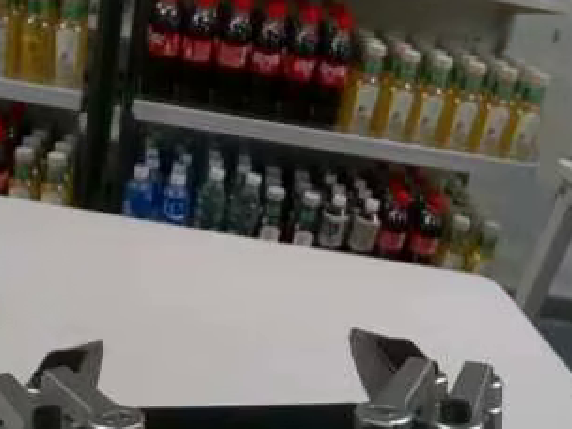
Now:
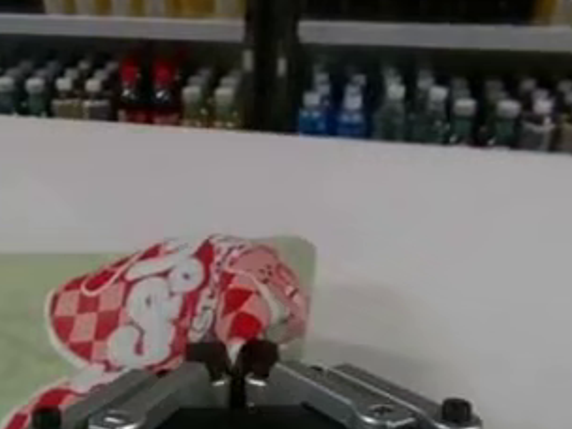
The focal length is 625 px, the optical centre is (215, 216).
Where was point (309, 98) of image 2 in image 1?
[139, 171]
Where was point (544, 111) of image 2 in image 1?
[341, 204]
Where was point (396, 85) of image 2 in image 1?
[217, 168]
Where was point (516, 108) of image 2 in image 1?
[319, 199]
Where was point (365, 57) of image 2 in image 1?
[193, 138]
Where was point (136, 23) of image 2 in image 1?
out of view
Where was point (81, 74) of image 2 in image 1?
out of view
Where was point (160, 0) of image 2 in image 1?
[0, 60]
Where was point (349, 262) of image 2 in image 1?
[142, 333]
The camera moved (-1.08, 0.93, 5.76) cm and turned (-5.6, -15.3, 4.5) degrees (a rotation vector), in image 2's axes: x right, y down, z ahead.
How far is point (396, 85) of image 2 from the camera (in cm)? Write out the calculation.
In image 1: (217, 168)
Lens distortion: small
With the camera's turn undone = (217, 168) rotated by (5.6, 15.3, -4.5) degrees = (383, 96)
Parallax in x = 383 - 396 = -13 px
Pixels from centre = 383 - 215 = 168 px
Depth = (focal length * move right - pixels from centre * move ahead) / parallax = (625 * (-1.08) - 168 * 5.76) / (-13) = (-675 - 967.68) / (-13) = -1642.68 / (-13) = 126.4 cm
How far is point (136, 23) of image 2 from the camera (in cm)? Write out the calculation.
In image 1: out of view, so can't triangulate
Depth ≈ 125.2 cm
